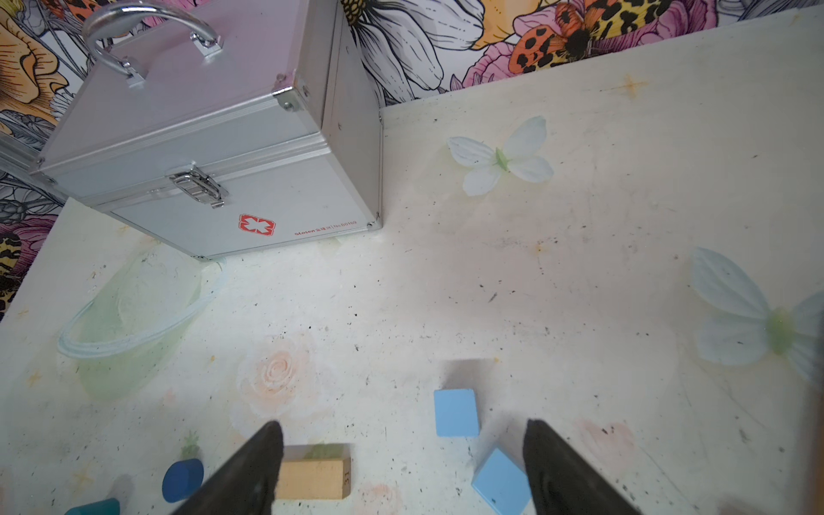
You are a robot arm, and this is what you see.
* **planar gripper move to the case near 200,134:** 140 millimetres left and 78 millimetres up
* **distance from camera to the case near 200,134:** 204 millimetres
